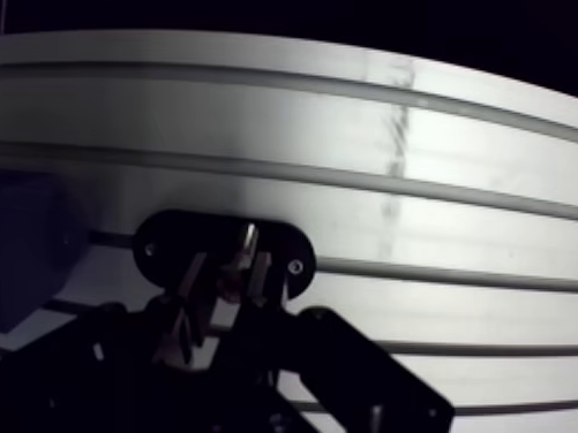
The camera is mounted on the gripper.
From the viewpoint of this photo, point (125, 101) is twenty-three centimetres away.
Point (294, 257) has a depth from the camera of twenty-four centimetres.
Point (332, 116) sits twenty-four centimetres from the camera.
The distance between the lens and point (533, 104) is twenty-three centimetres.
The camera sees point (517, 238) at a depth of twenty-five centimetres.
